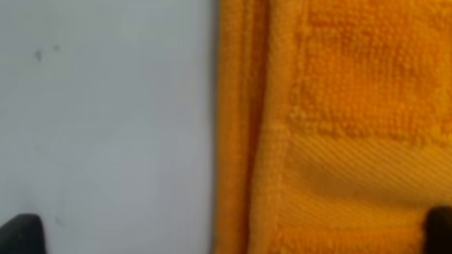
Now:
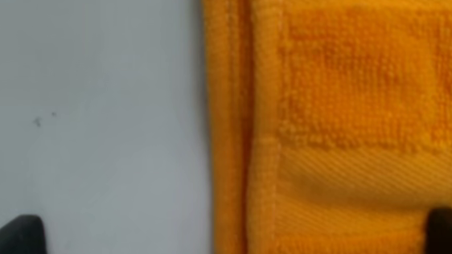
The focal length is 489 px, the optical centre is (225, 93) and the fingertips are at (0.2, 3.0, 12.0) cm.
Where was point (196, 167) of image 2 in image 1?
[199, 148]
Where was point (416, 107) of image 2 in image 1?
[429, 100]
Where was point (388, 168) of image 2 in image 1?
[396, 160]
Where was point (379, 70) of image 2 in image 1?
[395, 61]
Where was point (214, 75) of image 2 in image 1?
[225, 53]
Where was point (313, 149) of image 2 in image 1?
[323, 137]
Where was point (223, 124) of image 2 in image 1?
[231, 104]
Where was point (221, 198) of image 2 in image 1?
[224, 184]
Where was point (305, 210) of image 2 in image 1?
[309, 203]
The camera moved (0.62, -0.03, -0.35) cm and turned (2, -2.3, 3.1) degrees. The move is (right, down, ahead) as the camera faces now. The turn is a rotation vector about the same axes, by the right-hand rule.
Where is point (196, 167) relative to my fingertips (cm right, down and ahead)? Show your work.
Same point in image 1: (199, 148)
Lens distortion: small
Corrected for the turn = (199, 148) rotated by (-2, 2.3, -3.1) degrees = (222, 166)
Disparity in x = 222 - 196 = 26 px
Pixels from centre = 222 - 225 = -3 px
Depth = (focal length * move right - pixels from centre * move ahead) / disparity = (489 * 0.62 - (-3) * (-0.35)) / 26 = (303.18 - 1.05) / 26 = 302.13 / 26 = 11.6 cm
Right of the camera = (x - centre x) * depth / focal length = (196 - 225) * 11.6 / 489 = -0.7 cm
Down from the camera = (y - centre y) * depth / focal length = (167 - 93) * 11.6 / 489 = 1.8 cm
From the fingertips = (right, down, depth) - fingertips = (-0.7, 1.8, 11.6) - (0.2, 3.0, 12.0) = (-0.9, -1.2, -0.4) cm
Between the fingers? maybe
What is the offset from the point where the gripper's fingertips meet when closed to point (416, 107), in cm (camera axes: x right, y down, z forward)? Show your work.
Same point in image 1: (429, 100)
Lens distortion: small
Corrected for the turn = (429, 100) rotated by (-2, 2.3, -3.1) degrees = (453, 106)
Disparity in x = 453 - 416 = 37 px
Pixels from centre = 453 - 225 = 228 px
Depth = (focal length * move right - pixels from centre * move ahead) / disparity = (489 * 0.62 - 228 * (-0.35)) / 37 = (303.18 - (-79.8)) / 37 = 382.98 / 37 = 10.4 cm
Right of the camera = (x - centre x) * depth / focal length = (416 - 225) * 10.4 / 489 = 4.1 cm
Down from the camera = (y - centre y) * depth / focal length = (107 - 93) * 10.4 / 489 = 0.3 cm
From the fingertips = (right, down, depth) - fingertips = (4.1, 0.3, 10.4) - (0.2, 3.0, 12.0) = (3.9, -2.7, -1.6) cm
Between the fingers? no
